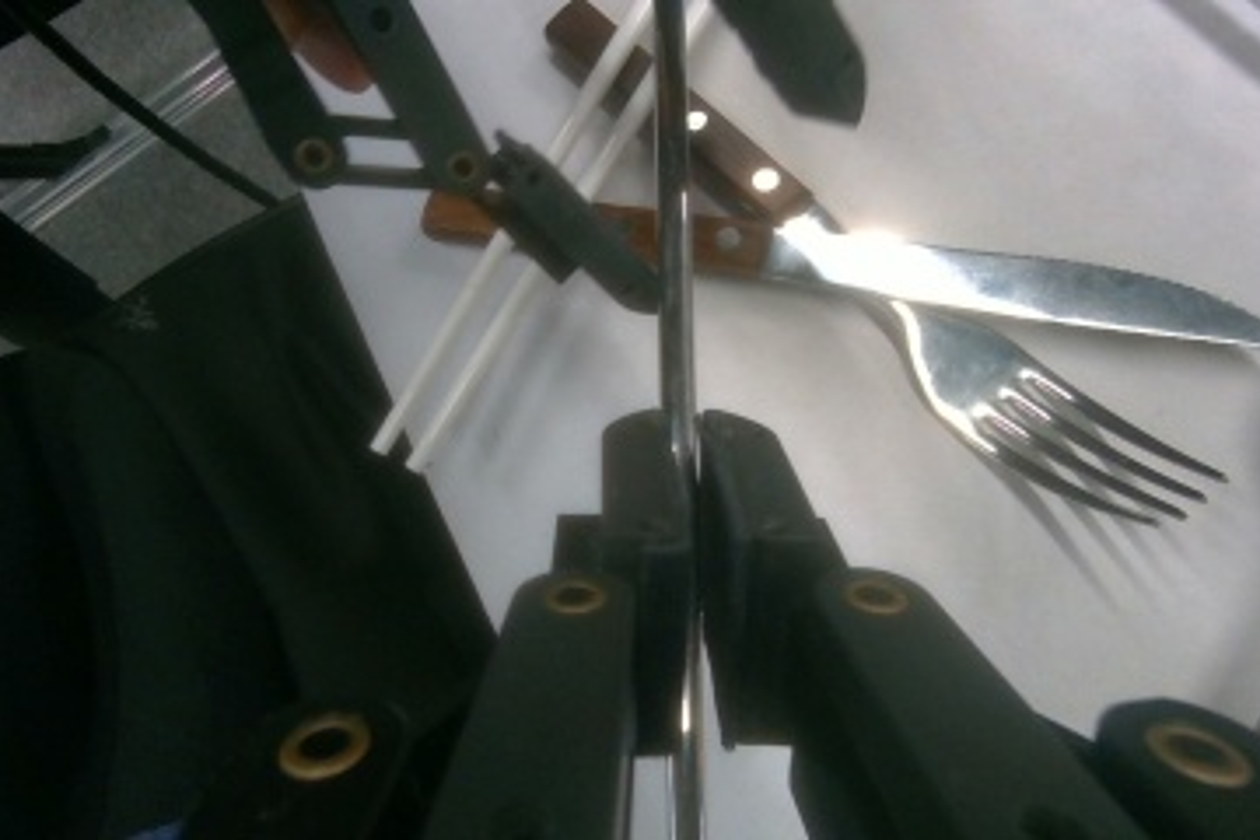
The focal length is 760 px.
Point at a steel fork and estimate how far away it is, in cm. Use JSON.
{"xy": [1020, 414], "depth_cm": 16.6}
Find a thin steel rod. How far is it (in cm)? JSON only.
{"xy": [673, 218], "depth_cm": 11.1}
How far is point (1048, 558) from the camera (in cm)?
16.0
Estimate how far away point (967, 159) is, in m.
0.188
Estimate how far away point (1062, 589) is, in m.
0.158
